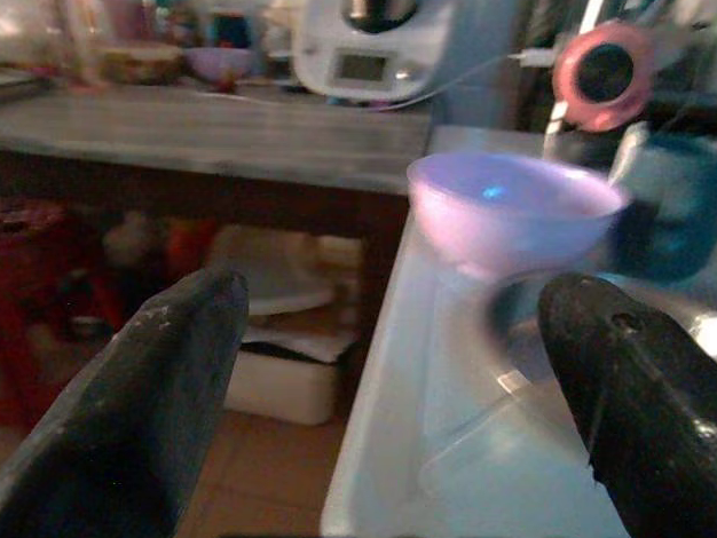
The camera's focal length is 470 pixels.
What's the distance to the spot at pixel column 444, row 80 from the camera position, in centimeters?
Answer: Around 87.9 centimeters.
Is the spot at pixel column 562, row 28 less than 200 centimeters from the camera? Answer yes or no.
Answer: Yes.
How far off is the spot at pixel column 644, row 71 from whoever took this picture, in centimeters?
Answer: Around 68.5 centimeters.
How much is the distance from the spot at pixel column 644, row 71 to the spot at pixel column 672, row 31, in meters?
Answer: Around 0.122 meters.
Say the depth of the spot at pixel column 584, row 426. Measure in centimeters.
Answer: Around 8.1 centimeters.
